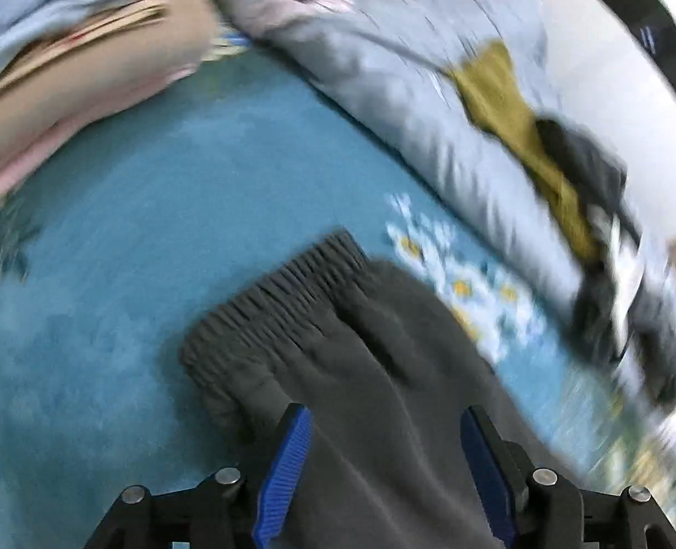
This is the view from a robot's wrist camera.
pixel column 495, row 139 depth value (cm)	41.7
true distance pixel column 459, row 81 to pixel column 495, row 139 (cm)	11.1
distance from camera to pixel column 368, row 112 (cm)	34.6
